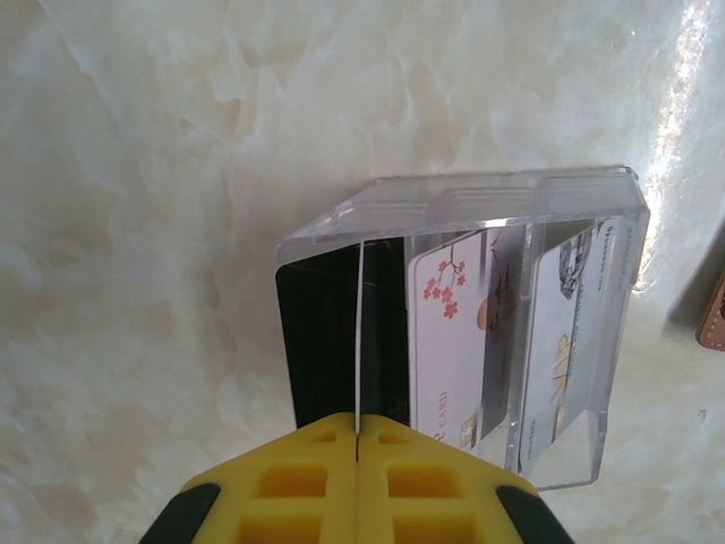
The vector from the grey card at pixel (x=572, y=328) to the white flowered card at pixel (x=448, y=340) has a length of 0.050 m.
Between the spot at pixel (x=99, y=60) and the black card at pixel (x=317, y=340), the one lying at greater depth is the spot at pixel (x=99, y=60).
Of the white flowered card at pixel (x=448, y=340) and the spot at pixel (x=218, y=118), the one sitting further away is the spot at pixel (x=218, y=118).
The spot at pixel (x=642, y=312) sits 0.180 m from the camera.
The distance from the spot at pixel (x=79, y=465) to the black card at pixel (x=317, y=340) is 0.205 m.
